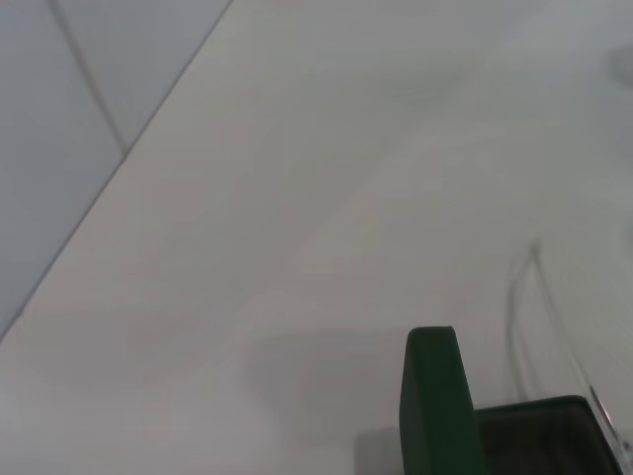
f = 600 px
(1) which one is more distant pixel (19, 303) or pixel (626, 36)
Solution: Between pixel (19, 303) and pixel (626, 36), the one lying at greater depth is pixel (626, 36).
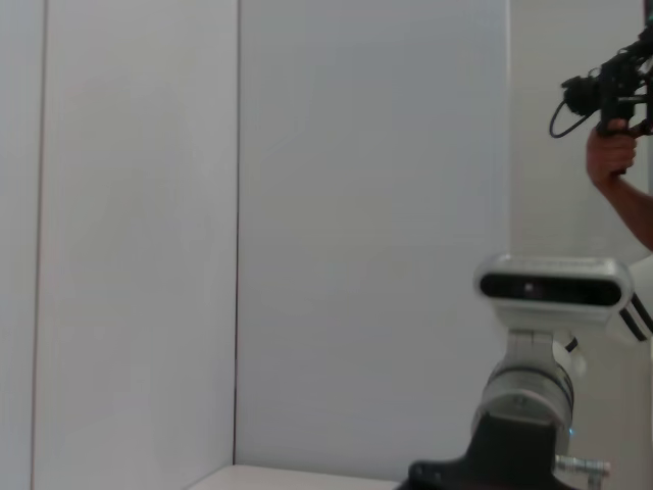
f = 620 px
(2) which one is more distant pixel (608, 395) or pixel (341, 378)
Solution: Between pixel (608, 395) and pixel (341, 378), the one lying at greater depth is pixel (608, 395).
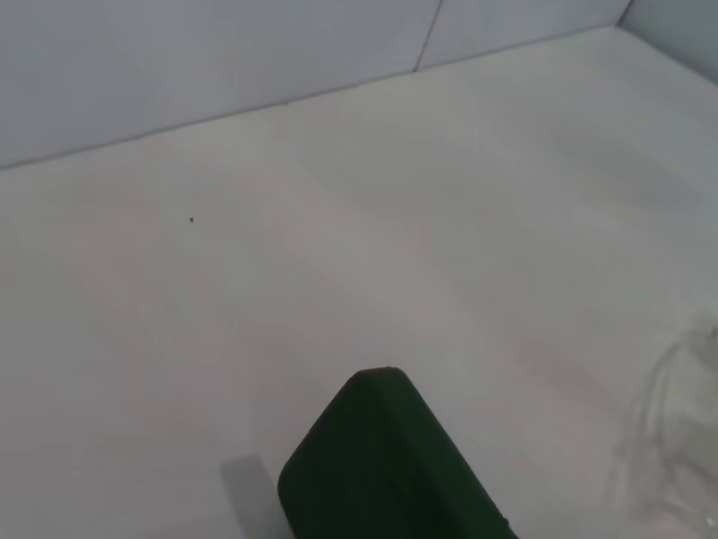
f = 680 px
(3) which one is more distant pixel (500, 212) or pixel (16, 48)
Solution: Between pixel (500, 212) and pixel (16, 48), the one lying at greater depth is pixel (500, 212).
